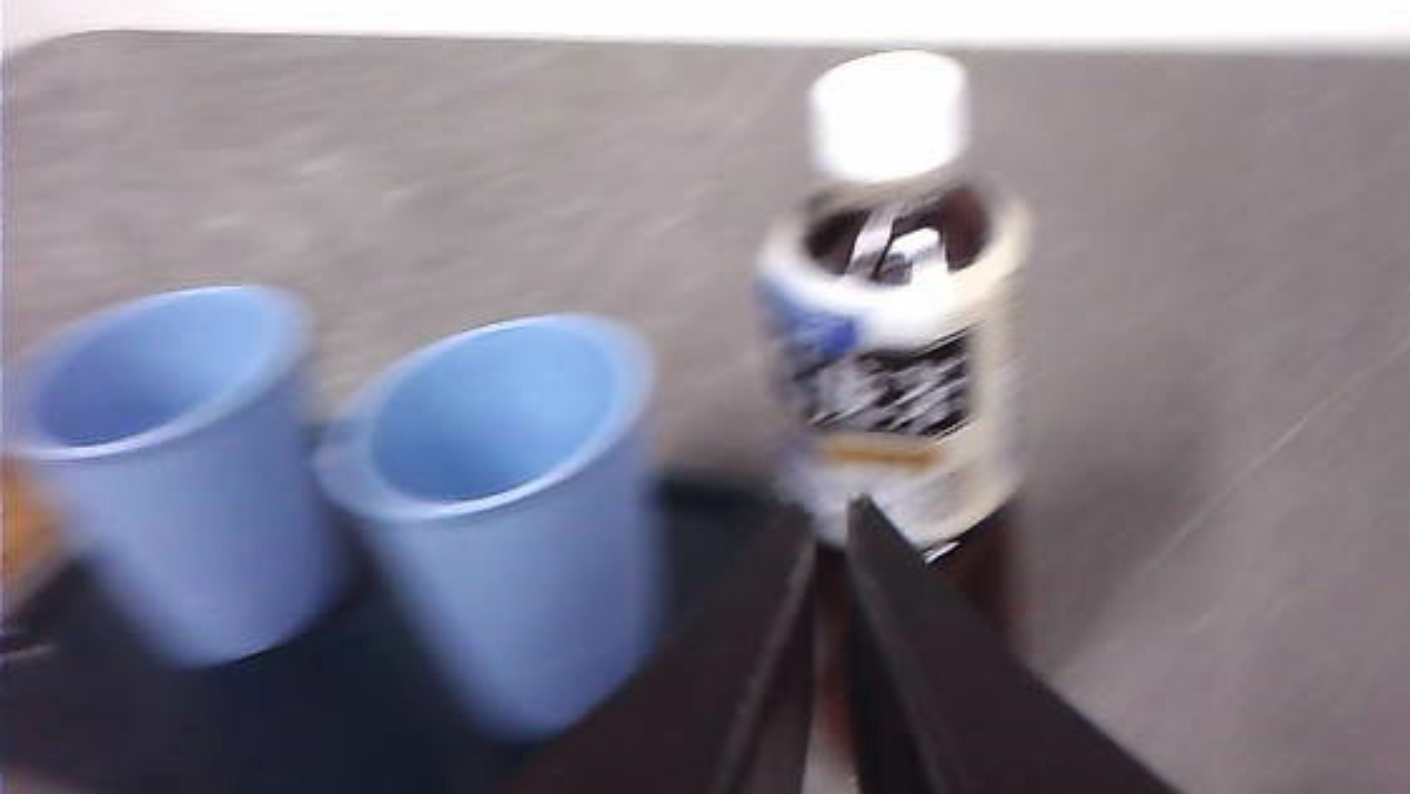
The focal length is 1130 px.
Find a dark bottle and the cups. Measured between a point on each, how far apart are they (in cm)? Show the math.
Dark bottle: pixel (893, 332), depth: about 24.5 cm
Cups: pixel (174, 461), depth: about 33.5 cm
Offset in the image plane: about 21.0 cm
Depth offset = 33.5 - 24.5 = 9.0 cm
Straight-line distance = sqrt(offset in the image plane^2 + depth offset^2) = sqrt(21.0^2 + 9.0^2) = 22.8 cm
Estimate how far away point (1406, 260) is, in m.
0.52
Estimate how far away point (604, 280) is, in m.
0.57
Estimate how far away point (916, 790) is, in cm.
8.0
